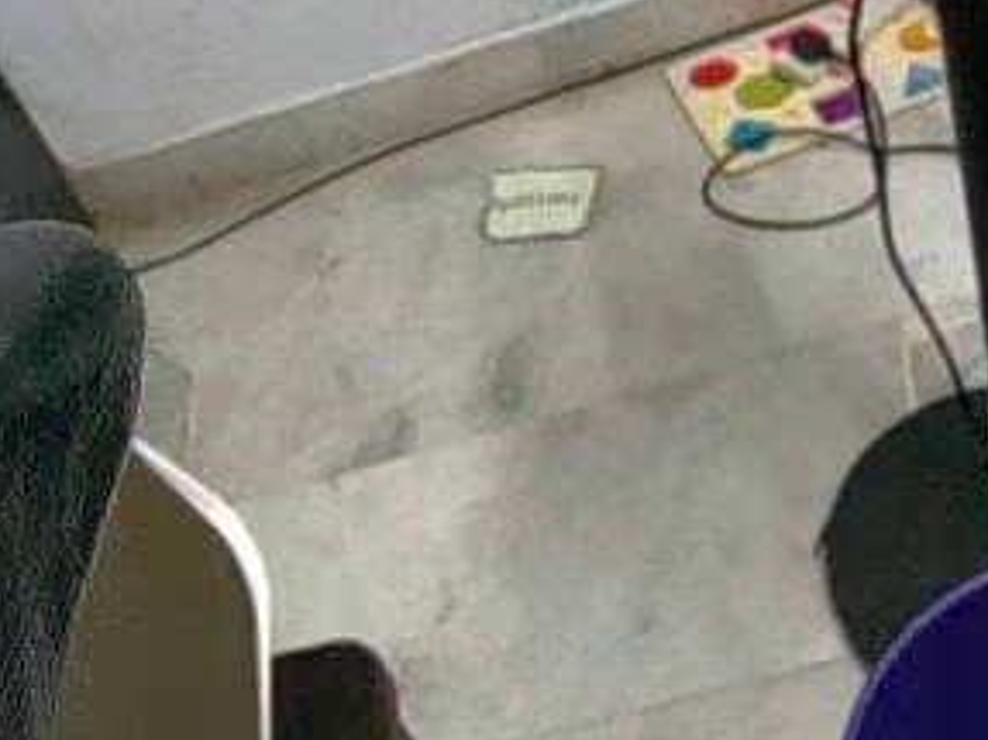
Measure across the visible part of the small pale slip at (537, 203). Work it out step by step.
Physical span ≈ 10.5 cm
Opposite edges: (488, 208), (594, 199)
Span in pixels = sqrt((594 - 488)^2 + (208 - 199)^2) = 106 px
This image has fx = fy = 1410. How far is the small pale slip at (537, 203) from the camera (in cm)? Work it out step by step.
Distance = focal length * physical span / span in pixels = 1410 * 10.5 / 106 = 139.7 cm
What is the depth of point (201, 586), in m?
0.458
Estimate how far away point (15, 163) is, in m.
1.401
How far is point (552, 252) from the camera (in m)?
1.311
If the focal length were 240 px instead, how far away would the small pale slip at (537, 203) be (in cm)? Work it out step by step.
Distance = focal length * physical span / span in pixels = 240 * 10.5 / 106 = 23.8 cm
